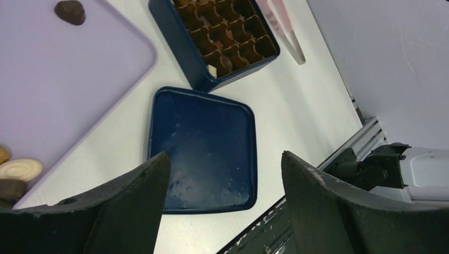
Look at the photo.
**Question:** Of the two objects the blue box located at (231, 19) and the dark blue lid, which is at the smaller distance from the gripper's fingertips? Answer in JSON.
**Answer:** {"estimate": "dark blue lid"}

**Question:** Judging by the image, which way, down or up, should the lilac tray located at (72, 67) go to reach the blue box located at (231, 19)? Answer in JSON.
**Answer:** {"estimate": "up"}

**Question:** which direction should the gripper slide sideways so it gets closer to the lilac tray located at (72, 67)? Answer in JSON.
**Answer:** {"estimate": "left"}

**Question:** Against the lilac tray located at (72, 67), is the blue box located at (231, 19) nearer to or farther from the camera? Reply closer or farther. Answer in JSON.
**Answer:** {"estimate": "farther"}

